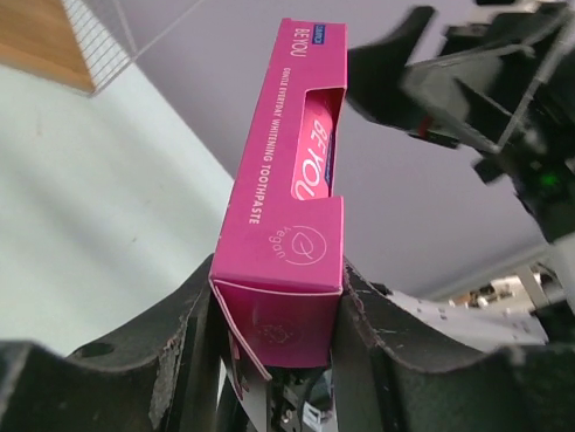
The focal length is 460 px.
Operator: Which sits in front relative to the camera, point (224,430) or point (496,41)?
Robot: Point (496,41).
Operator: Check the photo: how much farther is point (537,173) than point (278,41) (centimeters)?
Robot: 19.2 centimetres.
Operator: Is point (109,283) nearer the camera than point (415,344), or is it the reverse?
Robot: Should be point (415,344).
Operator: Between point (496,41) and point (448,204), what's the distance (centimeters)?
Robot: Around 53.8 centimetres.
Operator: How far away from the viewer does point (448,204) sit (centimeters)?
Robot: It's 79.3 centimetres away.
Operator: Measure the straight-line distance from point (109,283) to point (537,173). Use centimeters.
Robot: Straight line: 38.5 centimetres.
